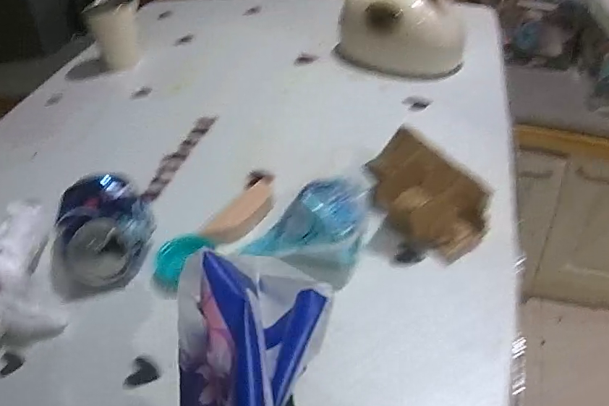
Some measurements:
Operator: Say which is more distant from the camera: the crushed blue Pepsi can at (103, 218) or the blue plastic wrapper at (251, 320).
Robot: The crushed blue Pepsi can
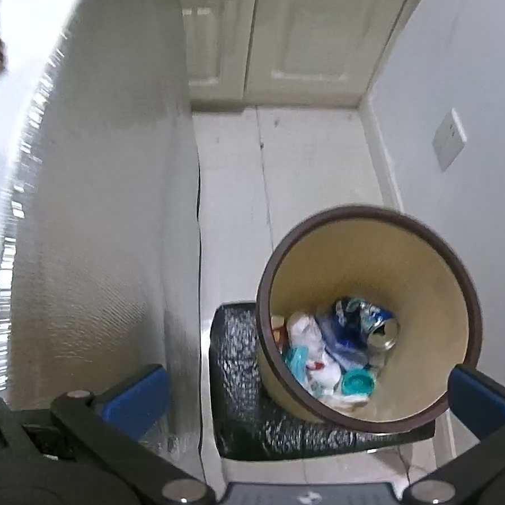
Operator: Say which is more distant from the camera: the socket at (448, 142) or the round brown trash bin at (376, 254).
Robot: The socket
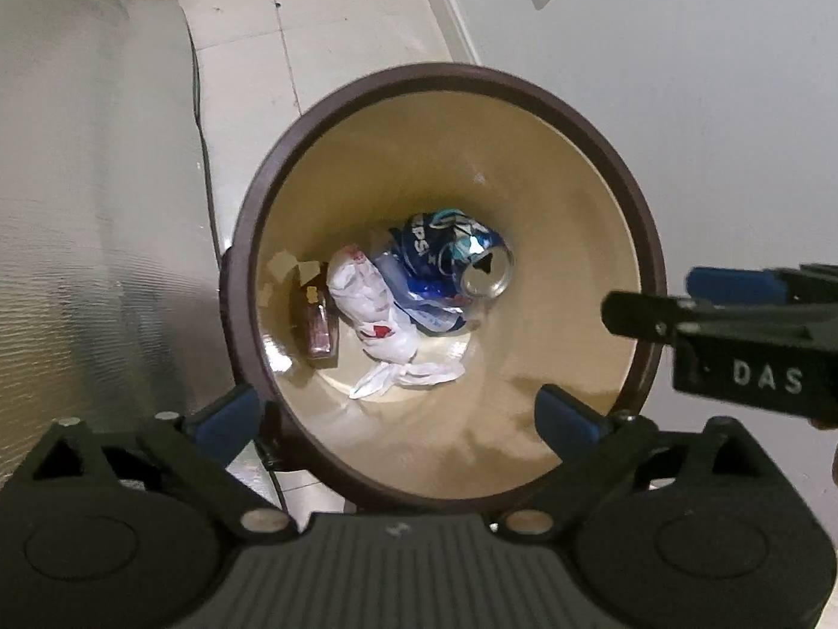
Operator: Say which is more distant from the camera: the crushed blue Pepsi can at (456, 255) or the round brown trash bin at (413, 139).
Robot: The crushed blue Pepsi can
